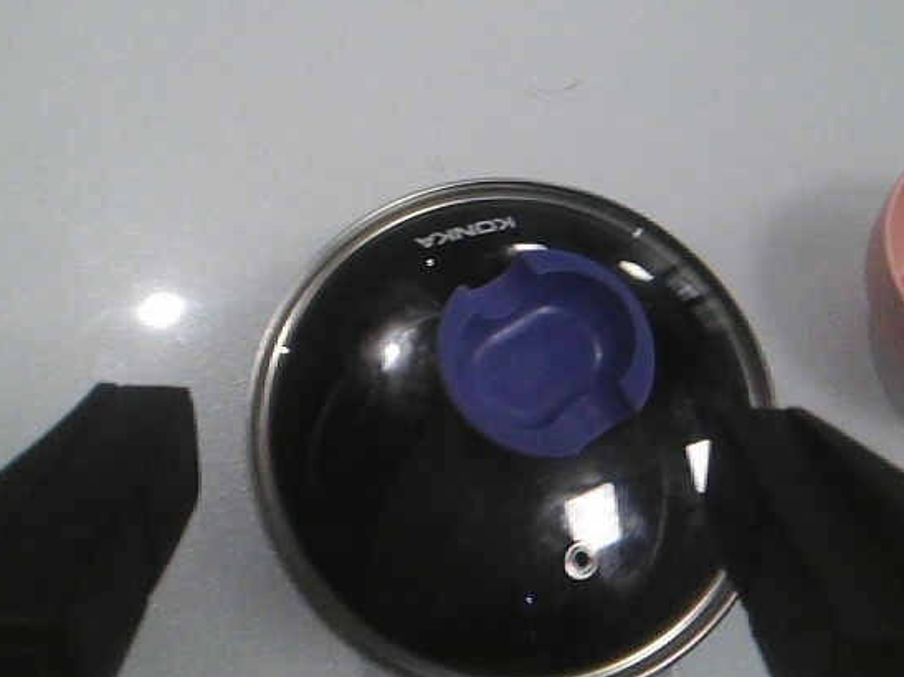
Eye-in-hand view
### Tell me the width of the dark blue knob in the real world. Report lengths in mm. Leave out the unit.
61

